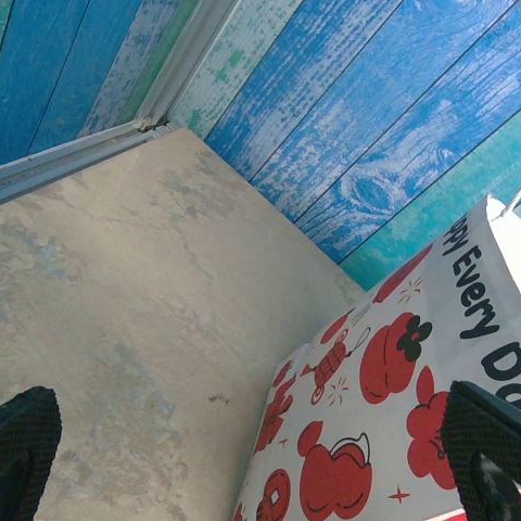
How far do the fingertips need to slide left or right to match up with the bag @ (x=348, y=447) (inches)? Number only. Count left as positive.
-2

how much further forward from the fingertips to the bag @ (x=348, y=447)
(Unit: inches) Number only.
4

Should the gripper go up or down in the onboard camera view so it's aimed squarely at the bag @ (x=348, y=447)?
down

